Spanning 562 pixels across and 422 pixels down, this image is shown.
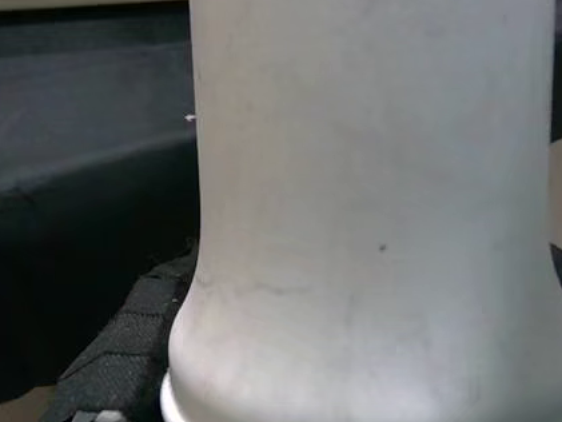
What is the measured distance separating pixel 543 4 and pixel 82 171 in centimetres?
18.2

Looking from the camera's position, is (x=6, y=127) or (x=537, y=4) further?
(x=6, y=127)

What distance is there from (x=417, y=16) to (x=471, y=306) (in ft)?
0.098

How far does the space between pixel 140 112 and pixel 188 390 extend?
189mm

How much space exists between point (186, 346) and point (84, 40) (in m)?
0.240

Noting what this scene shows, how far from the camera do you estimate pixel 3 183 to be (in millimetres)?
196

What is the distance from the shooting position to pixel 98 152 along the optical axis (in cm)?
21.4

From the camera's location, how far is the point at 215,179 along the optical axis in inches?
2.43

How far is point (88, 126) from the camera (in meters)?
0.222

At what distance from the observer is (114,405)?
0.201 ft

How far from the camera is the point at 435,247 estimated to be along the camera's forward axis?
0.054 meters

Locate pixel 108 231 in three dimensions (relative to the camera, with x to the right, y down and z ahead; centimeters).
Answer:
(-6.7, 0.8, 21.8)

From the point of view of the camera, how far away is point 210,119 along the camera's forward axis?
62mm

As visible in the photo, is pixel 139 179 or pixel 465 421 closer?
pixel 465 421

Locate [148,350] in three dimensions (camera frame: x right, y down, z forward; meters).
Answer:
(-0.016, 0.017, 0.068)

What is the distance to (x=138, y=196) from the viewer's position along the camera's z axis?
0.220 metres

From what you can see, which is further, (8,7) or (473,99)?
(8,7)

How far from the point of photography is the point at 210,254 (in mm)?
64

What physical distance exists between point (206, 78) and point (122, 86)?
0.196 metres

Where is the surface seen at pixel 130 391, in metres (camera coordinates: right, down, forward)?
(-0.017, 0.021, 0.063)

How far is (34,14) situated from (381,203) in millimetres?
274
